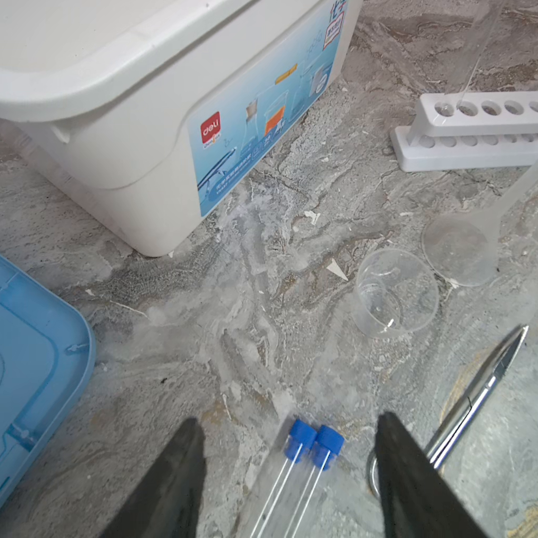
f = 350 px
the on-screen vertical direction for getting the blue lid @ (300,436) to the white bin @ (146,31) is up
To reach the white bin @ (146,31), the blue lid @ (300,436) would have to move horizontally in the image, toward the left.
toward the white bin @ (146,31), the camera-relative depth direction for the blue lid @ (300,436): closer
